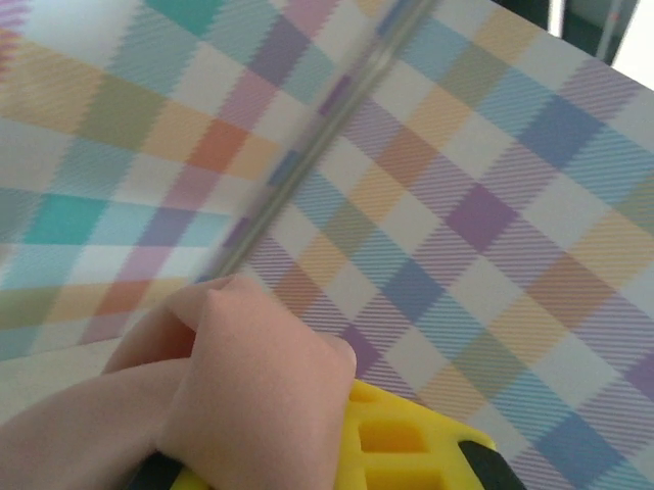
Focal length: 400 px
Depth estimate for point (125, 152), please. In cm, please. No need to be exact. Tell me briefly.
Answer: The depth of point (125, 152) is 54 centimetres.
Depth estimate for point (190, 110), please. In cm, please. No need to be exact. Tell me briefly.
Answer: The depth of point (190, 110) is 57 centimetres.
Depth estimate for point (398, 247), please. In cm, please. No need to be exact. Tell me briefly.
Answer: The depth of point (398, 247) is 76 centimetres.
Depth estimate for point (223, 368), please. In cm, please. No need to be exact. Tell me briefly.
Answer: The depth of point (223, 368) is 6 centimetres.
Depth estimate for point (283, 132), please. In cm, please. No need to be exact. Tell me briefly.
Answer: The depth of point (283, 132) is 74 centimetres.
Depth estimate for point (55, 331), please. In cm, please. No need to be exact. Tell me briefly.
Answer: The depth of point (55, 331) is 69 centimetres.
